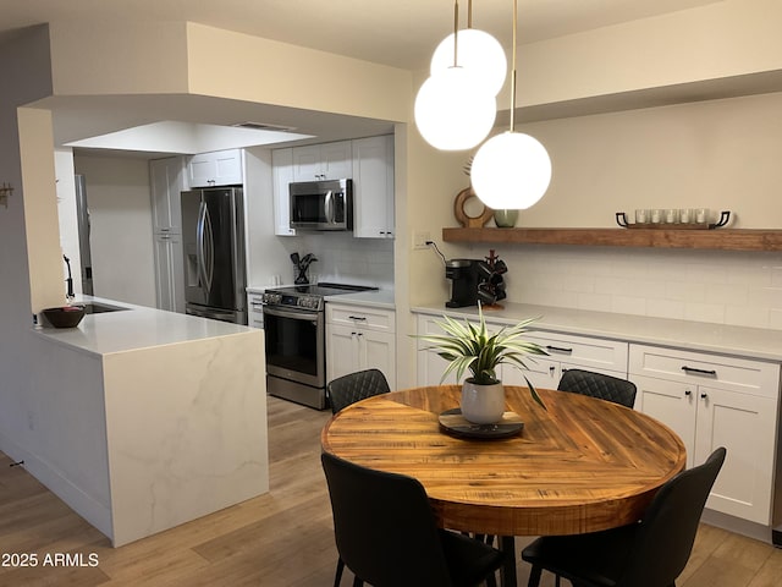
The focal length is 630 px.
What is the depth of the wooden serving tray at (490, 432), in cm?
213.7
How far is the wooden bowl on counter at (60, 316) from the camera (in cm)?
339.5
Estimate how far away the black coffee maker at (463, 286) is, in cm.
428.1
